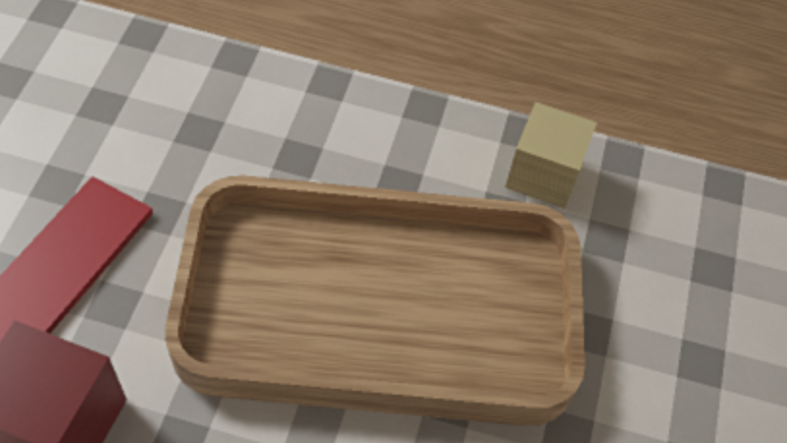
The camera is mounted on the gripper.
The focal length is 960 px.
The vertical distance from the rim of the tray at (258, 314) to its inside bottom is 0.5 inches.
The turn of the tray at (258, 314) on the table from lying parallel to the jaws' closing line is 3°.
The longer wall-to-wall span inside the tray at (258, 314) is 6.3 inches.
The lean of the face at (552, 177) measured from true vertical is 0°.
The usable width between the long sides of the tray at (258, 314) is 3.5 inches.
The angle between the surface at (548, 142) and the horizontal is 0°.
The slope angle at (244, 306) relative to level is 0°.
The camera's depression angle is 56°.
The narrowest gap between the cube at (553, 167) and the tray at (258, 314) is 0.7 inches.
